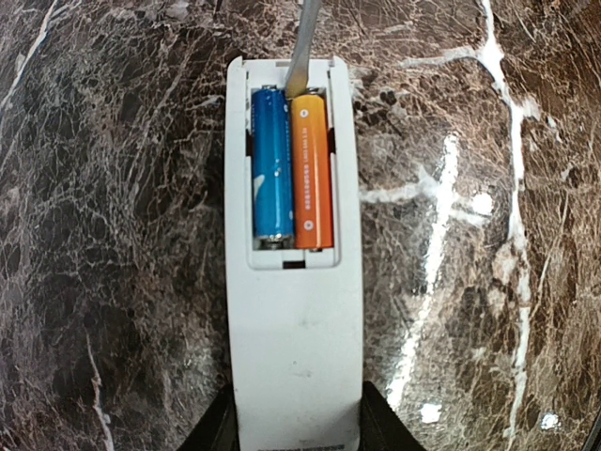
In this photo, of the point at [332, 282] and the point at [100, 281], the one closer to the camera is the point at [332, 282].
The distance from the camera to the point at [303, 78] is 0.083 m.
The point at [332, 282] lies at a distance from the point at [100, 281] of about 0.084 m.
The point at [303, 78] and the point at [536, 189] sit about 0.097 m from each other.
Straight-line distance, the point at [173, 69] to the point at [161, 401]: 0.125 m.
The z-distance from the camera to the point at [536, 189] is 0.100 m.
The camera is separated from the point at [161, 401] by 0.100 m.
